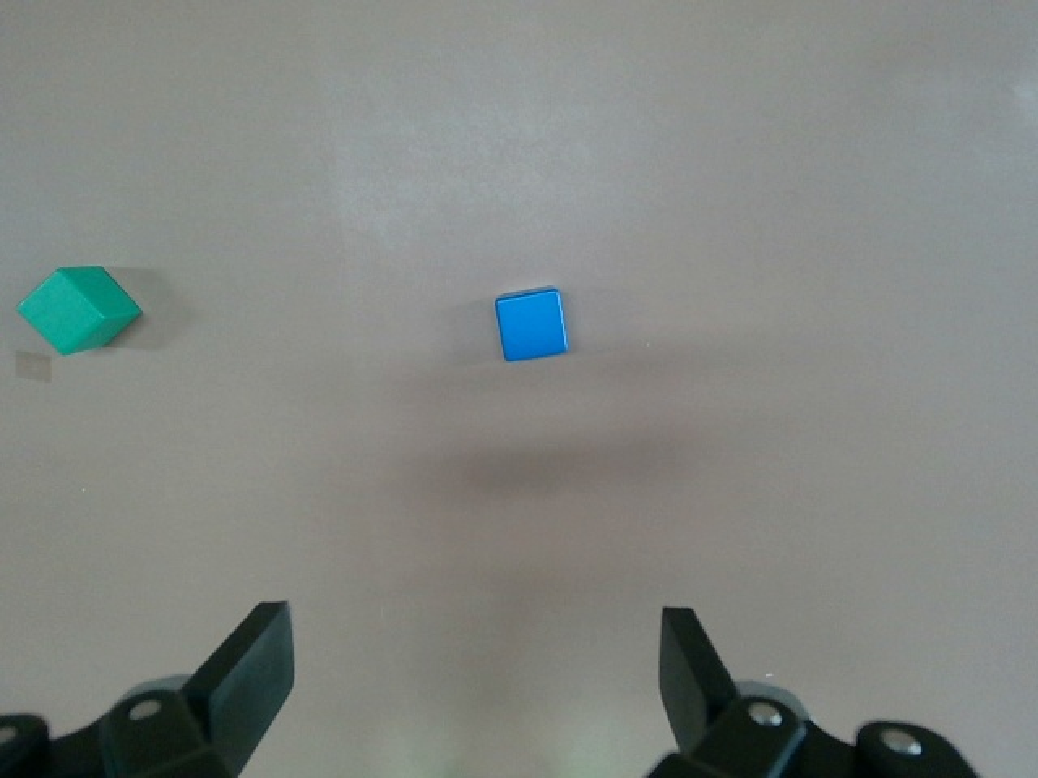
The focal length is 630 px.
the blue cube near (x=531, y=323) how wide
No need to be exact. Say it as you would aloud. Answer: Forty-nine millimetres.
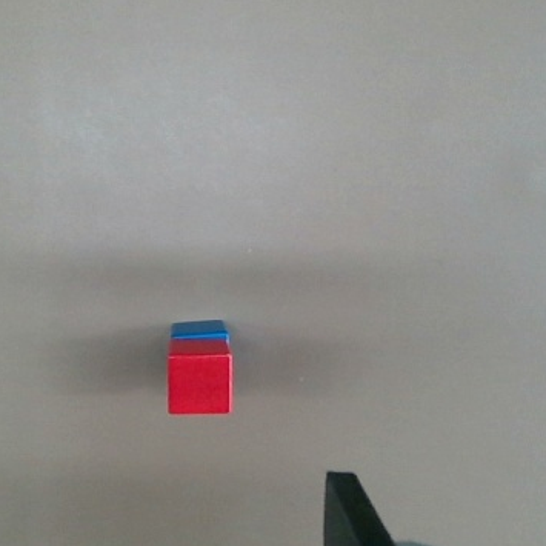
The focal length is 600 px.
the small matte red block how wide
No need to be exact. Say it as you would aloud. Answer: Forty-nine millimetres.
